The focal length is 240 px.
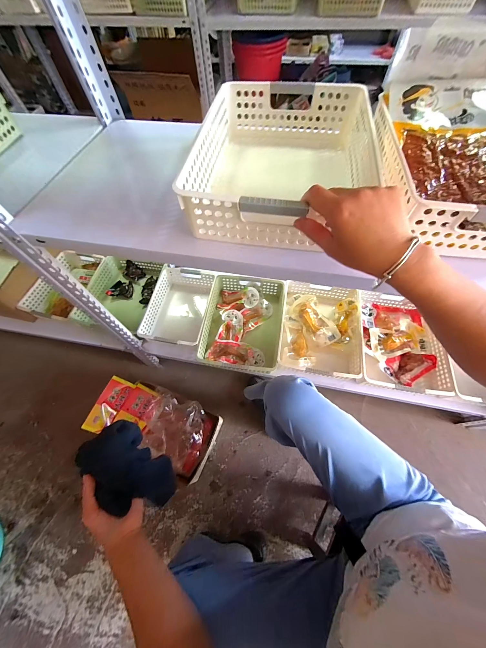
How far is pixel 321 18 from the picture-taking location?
3.260 ft

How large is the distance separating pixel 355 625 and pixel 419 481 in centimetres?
35.5

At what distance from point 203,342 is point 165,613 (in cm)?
58.1

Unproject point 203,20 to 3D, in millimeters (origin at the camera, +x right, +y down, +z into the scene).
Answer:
(-170, -1308, 1025)

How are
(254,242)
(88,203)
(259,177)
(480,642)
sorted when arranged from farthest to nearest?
(259,177) → (88,203) → (254,242) → (480,642)

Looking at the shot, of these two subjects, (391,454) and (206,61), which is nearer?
(391,454)

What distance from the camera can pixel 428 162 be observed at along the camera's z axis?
352mm

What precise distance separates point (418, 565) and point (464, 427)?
2.981 ft

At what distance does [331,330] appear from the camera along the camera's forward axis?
2.686 feet

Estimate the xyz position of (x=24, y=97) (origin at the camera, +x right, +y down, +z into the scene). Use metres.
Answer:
(-1.524, -1.575, 1.658)

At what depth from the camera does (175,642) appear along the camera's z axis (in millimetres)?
311

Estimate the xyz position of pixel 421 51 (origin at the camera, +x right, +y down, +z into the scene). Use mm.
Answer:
(266, -407, 356)

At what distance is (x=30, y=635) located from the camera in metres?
0.66

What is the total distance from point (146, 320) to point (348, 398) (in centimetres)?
80.4

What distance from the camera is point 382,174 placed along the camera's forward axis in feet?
1.15

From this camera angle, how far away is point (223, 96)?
43.6cm

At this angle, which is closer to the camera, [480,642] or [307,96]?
[480,642]

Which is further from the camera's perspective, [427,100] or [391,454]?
[391,454]

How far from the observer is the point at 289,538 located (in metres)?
0.74

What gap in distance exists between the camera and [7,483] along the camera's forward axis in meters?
0.84

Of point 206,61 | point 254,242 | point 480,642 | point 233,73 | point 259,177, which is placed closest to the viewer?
point 480,642

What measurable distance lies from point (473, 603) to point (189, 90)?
187.6 cm

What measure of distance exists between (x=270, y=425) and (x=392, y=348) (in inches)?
21.72
